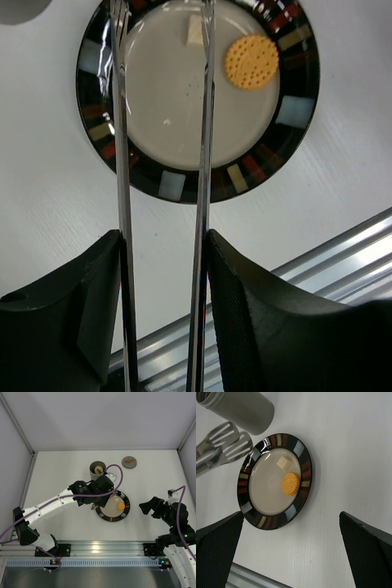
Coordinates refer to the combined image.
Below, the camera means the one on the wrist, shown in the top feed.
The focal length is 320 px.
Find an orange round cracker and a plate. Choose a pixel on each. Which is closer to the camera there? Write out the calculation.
Orange round cracker: at (251, 61), depth ~ 29.0 cm
Plate: at (180, 186), depth ~ 32.1 cm
Comparison: 29.0 < 32.1
Closer: orange round cracker
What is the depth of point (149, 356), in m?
0.397
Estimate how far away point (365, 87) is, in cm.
31.0
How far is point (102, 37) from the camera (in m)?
0.291
